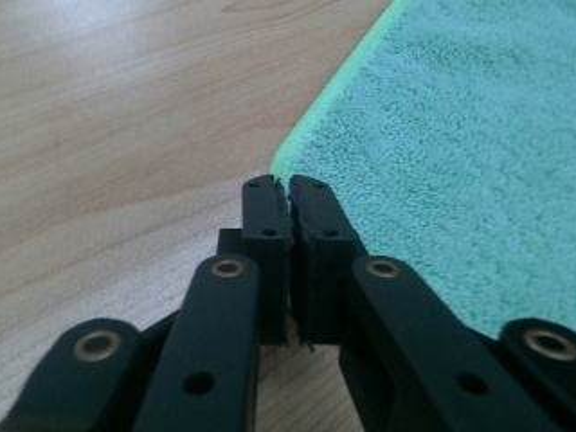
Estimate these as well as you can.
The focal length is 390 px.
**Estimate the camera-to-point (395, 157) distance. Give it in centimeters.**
12.4 cm

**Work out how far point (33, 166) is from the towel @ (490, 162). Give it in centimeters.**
14.2 cm

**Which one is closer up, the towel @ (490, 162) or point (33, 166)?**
Point (33, 166)

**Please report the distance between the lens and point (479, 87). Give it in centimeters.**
15.4 cm

